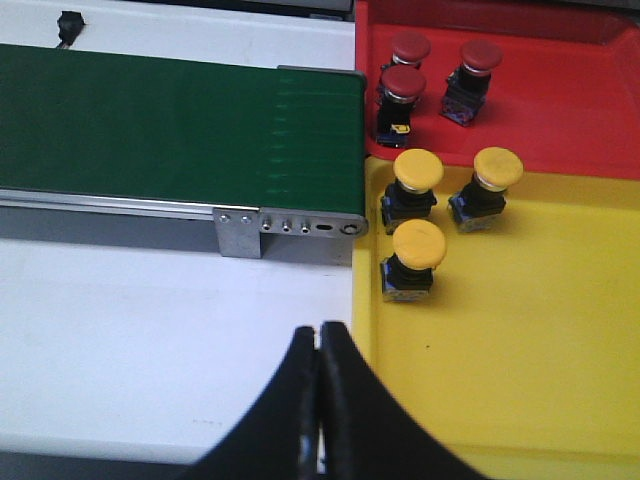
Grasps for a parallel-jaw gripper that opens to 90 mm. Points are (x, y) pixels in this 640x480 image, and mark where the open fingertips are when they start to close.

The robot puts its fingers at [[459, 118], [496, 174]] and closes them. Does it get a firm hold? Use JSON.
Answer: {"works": false, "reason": "finger_hits_object"}

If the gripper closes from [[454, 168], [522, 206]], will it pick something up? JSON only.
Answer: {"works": true}

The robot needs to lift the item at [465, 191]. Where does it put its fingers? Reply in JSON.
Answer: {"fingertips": [[453, 172], [521, 204]]}

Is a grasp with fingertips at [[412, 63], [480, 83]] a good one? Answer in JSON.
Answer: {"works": false, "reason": "finger_hits_object"}

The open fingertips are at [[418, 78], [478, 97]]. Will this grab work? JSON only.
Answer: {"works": false, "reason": "slips"}

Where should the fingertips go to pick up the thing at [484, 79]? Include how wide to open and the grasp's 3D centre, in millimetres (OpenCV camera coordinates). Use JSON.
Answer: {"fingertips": [[442, 69], [501, 88]], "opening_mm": 58, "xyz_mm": [148, -143, 473]}

